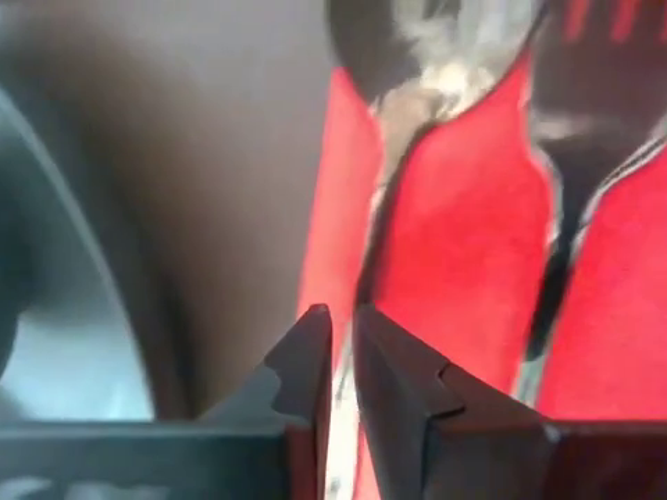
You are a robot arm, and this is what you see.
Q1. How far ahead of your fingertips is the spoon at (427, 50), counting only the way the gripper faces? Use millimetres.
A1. The spoon at (427, 50): 12 millimetres.

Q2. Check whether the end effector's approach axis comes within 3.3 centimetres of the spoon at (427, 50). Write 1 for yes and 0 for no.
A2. 0

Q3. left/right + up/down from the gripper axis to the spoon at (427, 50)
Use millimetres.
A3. It's 16 millimetres right and 62 millimetres up in the gripper's frame.

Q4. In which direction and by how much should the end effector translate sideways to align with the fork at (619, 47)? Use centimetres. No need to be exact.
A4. 5 centimetres right, roughly.

